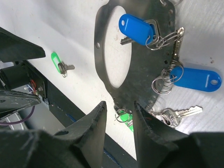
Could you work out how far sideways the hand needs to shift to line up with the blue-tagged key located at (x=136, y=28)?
About 1.9 centimetres right.

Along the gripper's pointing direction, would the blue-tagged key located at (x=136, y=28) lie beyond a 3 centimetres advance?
yes

